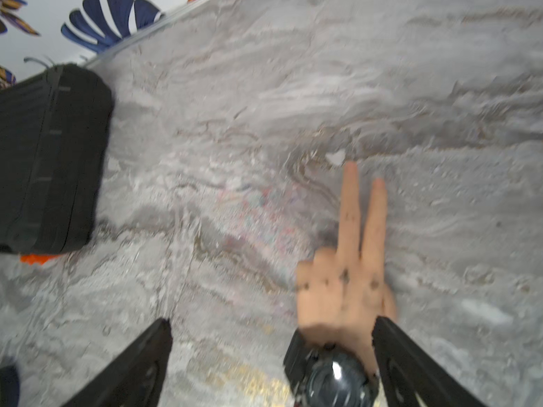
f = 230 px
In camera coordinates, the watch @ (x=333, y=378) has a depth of 6.4 inches.
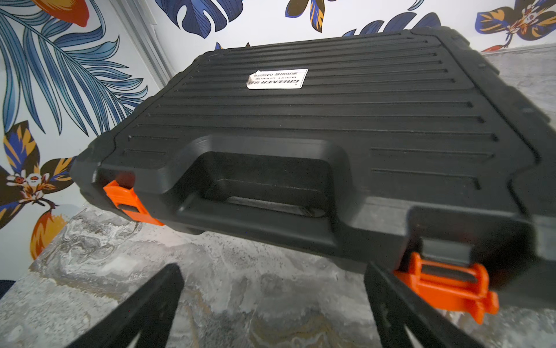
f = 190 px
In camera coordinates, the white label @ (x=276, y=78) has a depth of 8.2 inches.
